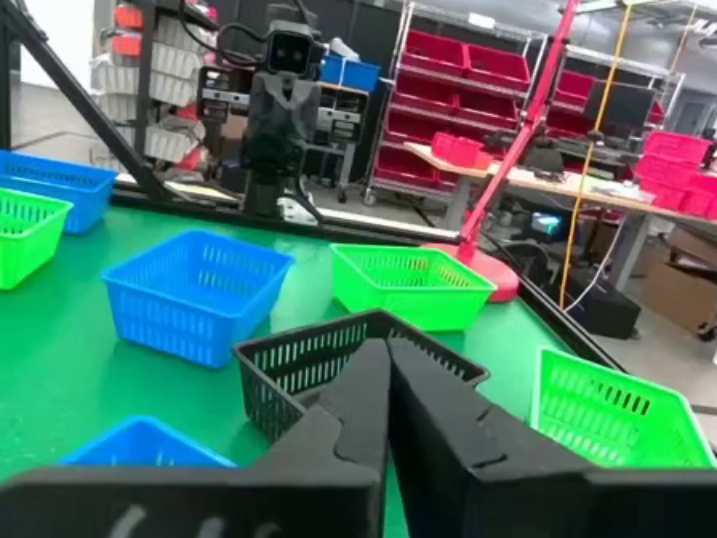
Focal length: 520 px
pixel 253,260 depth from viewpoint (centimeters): 50.6
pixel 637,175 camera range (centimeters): 290.9
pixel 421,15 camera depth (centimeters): 433.6
